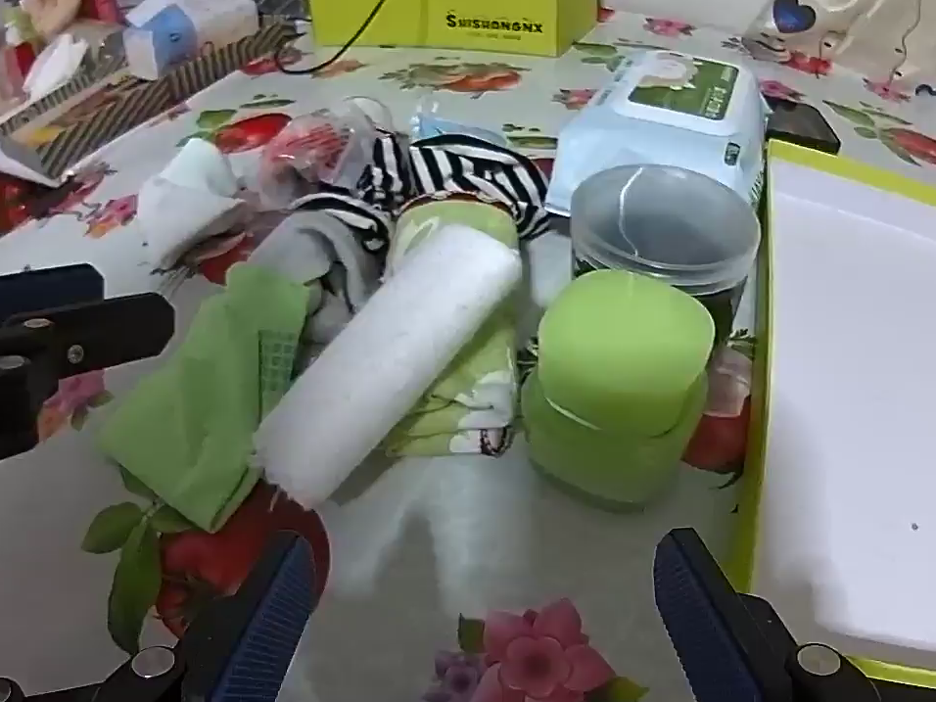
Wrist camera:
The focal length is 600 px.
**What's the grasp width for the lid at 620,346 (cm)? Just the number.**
4.6

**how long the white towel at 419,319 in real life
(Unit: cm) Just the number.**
9.9

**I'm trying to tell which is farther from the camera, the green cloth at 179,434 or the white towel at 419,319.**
green cloth

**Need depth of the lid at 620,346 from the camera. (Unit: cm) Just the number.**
16.1

